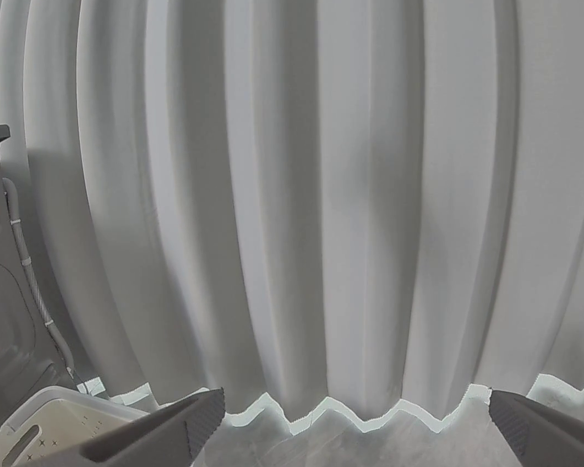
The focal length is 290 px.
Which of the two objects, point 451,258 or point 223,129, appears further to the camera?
point 223,129

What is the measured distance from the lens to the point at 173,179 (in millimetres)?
545

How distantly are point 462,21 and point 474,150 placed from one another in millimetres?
242

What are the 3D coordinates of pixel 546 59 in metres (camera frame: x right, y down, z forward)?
(0.485, -0.366, 0.377)

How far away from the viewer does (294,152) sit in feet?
1.724

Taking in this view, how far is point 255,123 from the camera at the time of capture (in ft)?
1.585

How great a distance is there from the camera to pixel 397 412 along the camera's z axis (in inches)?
26.36

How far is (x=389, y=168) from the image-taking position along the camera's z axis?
0.479m

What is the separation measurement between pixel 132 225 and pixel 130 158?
153 millimetres

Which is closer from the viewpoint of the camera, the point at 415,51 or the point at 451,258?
the point at 415,51

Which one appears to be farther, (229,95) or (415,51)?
(229,95)

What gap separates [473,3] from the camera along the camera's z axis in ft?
1.175

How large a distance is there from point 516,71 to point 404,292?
52.6 centimetres

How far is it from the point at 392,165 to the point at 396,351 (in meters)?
0.420

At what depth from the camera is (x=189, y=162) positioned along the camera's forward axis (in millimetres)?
548

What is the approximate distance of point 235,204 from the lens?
61.6cm

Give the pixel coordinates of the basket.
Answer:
(52,421)

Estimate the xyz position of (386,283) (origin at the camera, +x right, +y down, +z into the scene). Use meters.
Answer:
(0.184, 0.100, 0.537)
